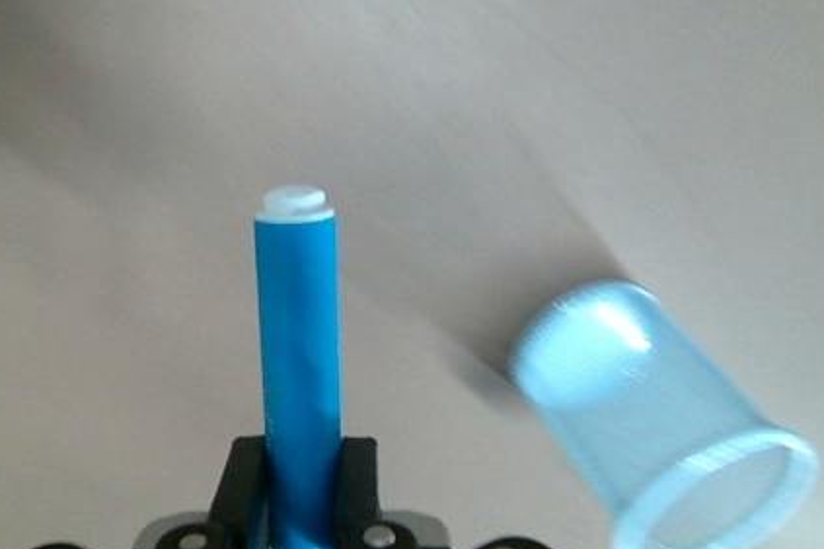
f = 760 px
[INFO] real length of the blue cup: 13.5 cm
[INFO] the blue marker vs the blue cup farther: the blue cup
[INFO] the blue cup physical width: 7.3 cm
